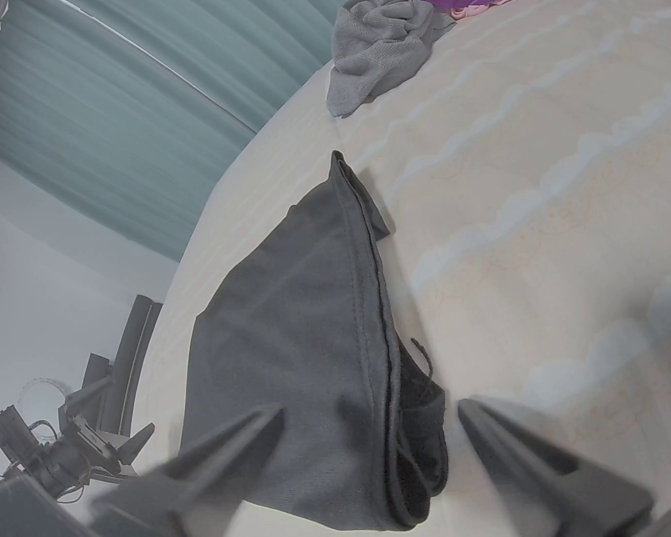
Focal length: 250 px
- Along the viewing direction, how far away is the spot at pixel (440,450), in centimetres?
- That's 8.2 centimetres.
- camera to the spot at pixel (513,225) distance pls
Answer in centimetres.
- Roughly 10.1 centimetres.
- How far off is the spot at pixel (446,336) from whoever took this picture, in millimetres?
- About 104 millimetres.
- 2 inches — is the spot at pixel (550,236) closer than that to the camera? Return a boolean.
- false
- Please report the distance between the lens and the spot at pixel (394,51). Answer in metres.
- The camera is 0.237 metres from the spot at pixel (394,51).
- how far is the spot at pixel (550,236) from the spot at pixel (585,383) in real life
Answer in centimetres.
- Around 6.2 centimetres.
